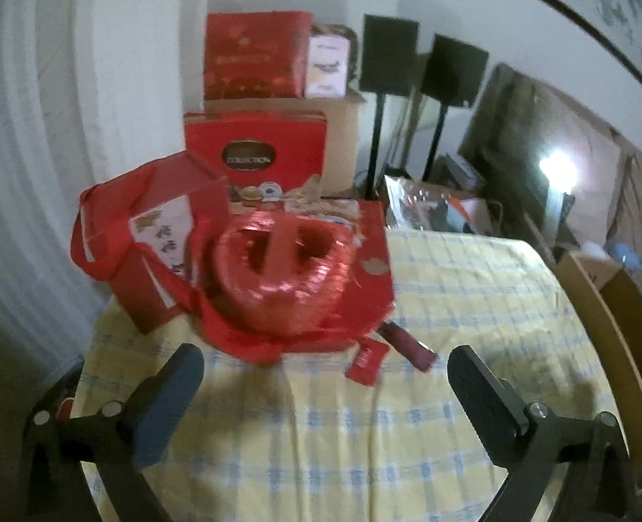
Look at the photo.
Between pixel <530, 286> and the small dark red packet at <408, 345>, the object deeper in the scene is pixel <530, 286>.
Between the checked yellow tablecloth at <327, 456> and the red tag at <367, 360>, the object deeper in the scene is the red tag.
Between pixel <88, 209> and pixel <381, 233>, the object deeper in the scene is pixel <381, 233>.
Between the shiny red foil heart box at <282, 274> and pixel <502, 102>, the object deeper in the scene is pixel <502, 102>.
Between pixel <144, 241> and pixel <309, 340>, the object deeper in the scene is pixel <309, 340>.
